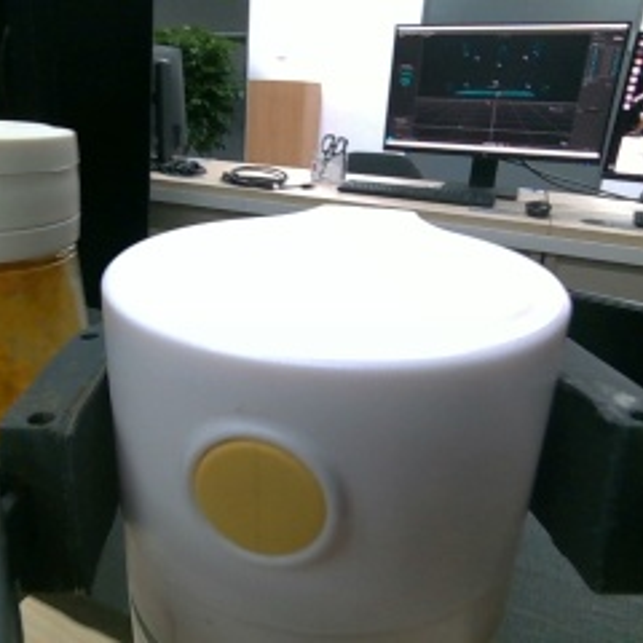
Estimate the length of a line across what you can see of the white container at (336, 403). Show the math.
Actual span ≈ 5.2 cm
Edges: (116, 424), (545, 424)
Span in the image = 545 - 116 = 429 px
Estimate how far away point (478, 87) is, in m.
1.648
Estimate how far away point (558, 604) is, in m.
0.203
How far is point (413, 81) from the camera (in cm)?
171.7
